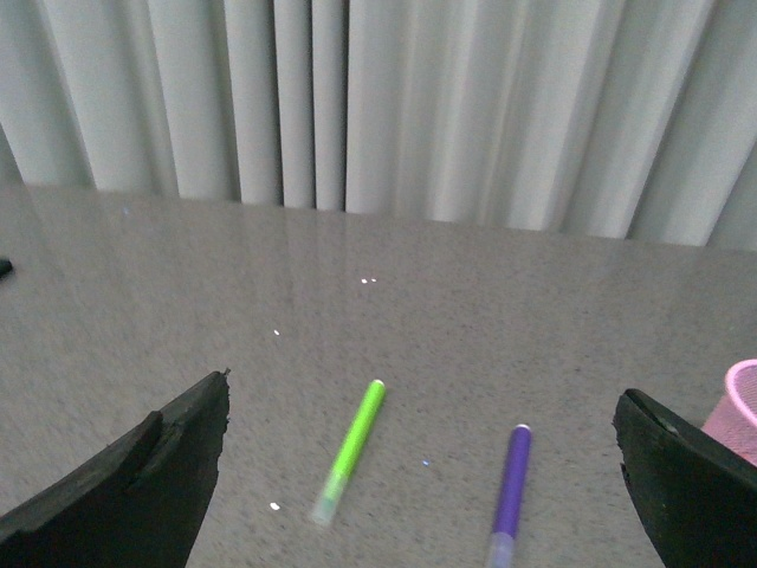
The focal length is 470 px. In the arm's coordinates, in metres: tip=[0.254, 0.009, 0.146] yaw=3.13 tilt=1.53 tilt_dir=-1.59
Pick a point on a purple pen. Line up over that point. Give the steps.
Purple pen: at (516, 464)
Spot straight below the gripper: below the picture
Offset right in the picture ≈ 0.105 m
Offset up in the picture ≈ 0.137 m
Picture right, in the arm's axes = (cos(yaw), sin(yaw)) = (cos(3.13), sin(3.13)) = (-1.000, 0.012)
Picture up, in the arm's axes = (-sin(yaw), cos(yaw)) = (-0.012, -1.000)
Move = offset right × picture right + offset up × picture up = 0.105 × (-1.000, 0.012) + 0.137 × (-0.012, -1.000) = (-0.107, -0.136) m
Goal = tip + move = (0.254, 0.009) + (-0.107, -0.136) = (0.147, -0.127) m
Length of the move = √((-0.107)² + (-0.136)²) = 0.173 m
Already lined up (within 0.02 m)? 0.173 ≥ 0.02, so no
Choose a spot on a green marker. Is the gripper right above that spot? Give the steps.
Green marker: at (343, 466)
Spot straight below the gripper: below the picture
Offset right in the picture ≈ -0.015 m
Offset up in the picture ≈ 0.132 m
Picture right, in the arm's axes = (cos(yaw), sin(yaw)) = (cos(3.13), sin(3.13)) = (-1.000, 0.012)
Picture up, in the arm's axes = (-sin(yaw), cos(yaw)) = (-0.012, -1.000)
Move = offset right × picture right + offset up × picture up = -0.015 × (-1.000, 0.012) + 0.132 × (-0.012, -1.000) = (0.013, -0.132) m
Goal = tip + move = (0.254, 0.009) + (0.013, -0.132) = (0.267, -0.123) m
Length of the move = √(0.013² + (-0.132)²) = 0.133 m
Lined up (within 0.02 m)? 0.133 ≥ 0.02, so no
